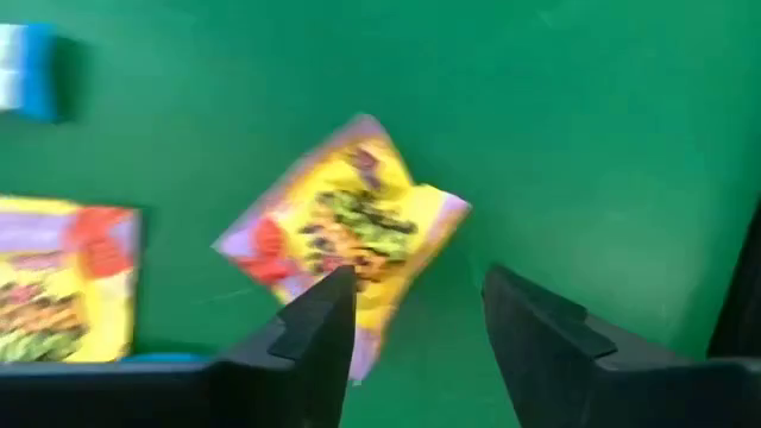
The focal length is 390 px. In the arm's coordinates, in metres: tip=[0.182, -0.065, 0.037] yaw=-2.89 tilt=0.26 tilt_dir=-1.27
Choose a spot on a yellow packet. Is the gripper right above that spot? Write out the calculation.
Yellow packet: pixel (345, 213)
Where the gripper would land: (418, 260)
Offset right in the image: about -0.025 m
Offset up in the image: about 0.016 m
Image right, in the arm's axes = (cos(yaw), sin(yaw)) = (cos(-2.89), sin(-2.89)) = (-0.969, -0.249)
Image up, in the arm's axes = (-sin(yaw), cos(yaw)) = (0.249, -0.969)
Move = offset right * image right + offset up * image up = -0.025 * (-0.969, -0.249) + 0.016 * (0.249, -0.969) = (0.028, -0.009) m
New position = tip + move = (0.182, -0.065) + (0.028, -0.009) = (0.210, -0.074) m
Distance to move = sqrt(0.028^2 + (-0.009)^2) = 0.029 m
Lined up (within 0.02 m)? 0.029 >= 0.02, so no
